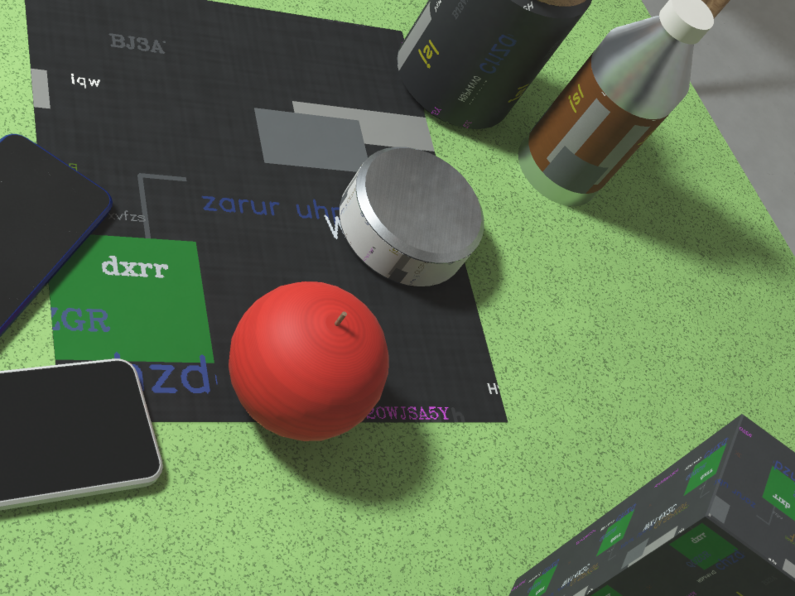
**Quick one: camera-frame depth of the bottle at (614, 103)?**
about 79 centimeters

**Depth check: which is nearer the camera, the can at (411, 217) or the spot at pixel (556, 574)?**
the spot at pixel (556, 574)

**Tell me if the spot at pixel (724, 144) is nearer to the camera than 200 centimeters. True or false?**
true

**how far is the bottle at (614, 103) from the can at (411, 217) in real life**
about 15 centimeters

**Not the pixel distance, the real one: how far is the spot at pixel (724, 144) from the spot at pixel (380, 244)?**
about 36 centimeters

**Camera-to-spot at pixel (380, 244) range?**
about 74 centimeters

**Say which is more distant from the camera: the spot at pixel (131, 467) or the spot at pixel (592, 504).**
the spot at pixel (592, 504)

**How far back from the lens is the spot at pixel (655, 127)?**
about 81 centimeters

